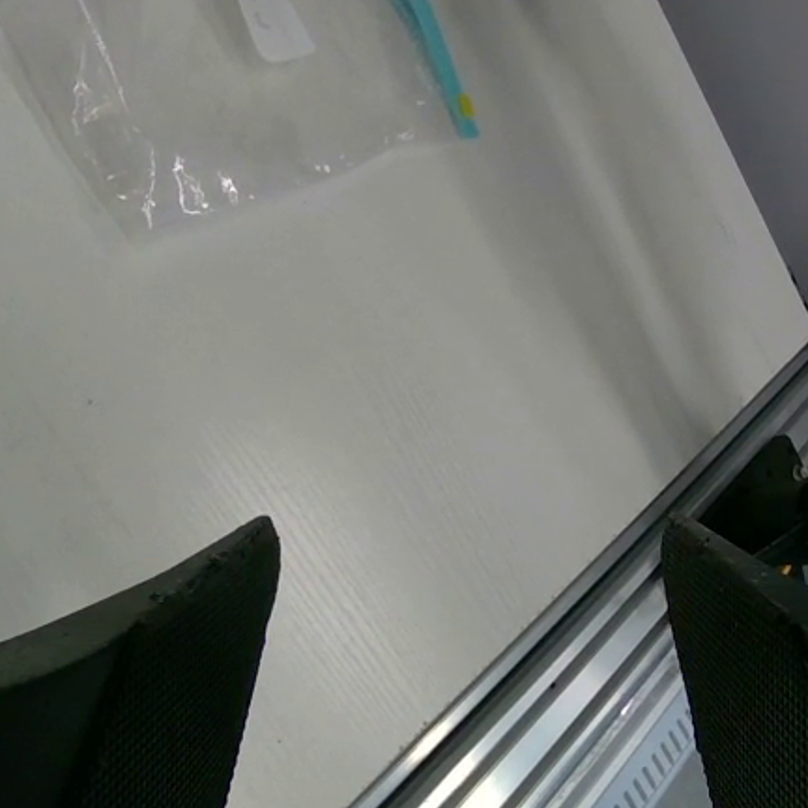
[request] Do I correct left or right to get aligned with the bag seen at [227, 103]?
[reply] left
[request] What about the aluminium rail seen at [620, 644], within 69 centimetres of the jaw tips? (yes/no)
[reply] yes
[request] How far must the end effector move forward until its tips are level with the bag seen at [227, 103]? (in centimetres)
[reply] 30.9 centimetres
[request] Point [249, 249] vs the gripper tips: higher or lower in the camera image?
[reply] higher
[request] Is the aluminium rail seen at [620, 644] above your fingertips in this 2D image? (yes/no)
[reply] no
